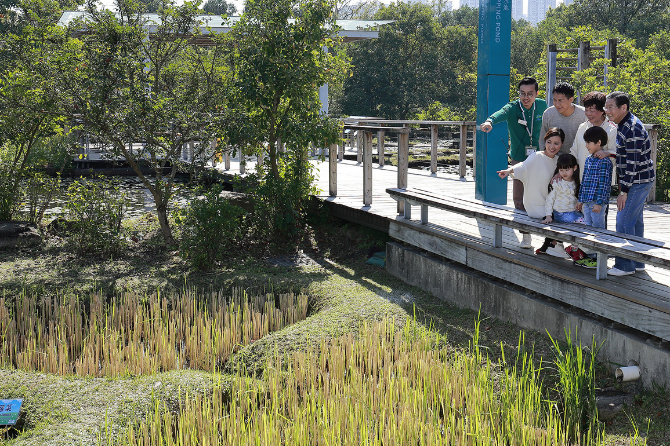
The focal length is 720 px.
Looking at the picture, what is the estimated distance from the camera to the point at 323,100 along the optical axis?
22675mm

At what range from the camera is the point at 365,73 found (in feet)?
107

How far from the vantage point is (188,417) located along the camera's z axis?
4.32m

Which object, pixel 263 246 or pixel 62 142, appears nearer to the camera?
pixel 263 246

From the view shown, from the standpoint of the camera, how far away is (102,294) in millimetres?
7503

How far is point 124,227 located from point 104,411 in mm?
5186

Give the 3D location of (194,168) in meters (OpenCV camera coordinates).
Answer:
(-1.85, -0.72, 9.62)

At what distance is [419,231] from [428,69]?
26.8 metres

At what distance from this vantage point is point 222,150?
928 centimetres

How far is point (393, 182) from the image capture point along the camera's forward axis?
39.2 feet

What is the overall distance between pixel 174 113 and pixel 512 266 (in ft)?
16.2

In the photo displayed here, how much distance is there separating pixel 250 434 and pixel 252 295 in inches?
138

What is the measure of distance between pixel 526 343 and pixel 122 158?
59.7 ft

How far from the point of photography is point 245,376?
5.16 metres

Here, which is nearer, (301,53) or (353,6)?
(301,53)

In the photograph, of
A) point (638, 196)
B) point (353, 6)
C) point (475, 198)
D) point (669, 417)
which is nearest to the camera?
point (669, 417)

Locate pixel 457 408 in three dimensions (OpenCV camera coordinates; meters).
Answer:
(0.78, 1.18, 4.55)

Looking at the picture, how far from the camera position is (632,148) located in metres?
4.97

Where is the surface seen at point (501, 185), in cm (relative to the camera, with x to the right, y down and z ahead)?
(188, -43, 809)

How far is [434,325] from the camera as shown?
20.1 ft

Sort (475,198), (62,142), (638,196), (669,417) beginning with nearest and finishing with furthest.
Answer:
1. (669,417)
2. (638,196)
3. (475,198)
4. (62,142)

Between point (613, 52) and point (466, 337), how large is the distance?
9.41 meters

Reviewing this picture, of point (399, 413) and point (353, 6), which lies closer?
point (399, 413)
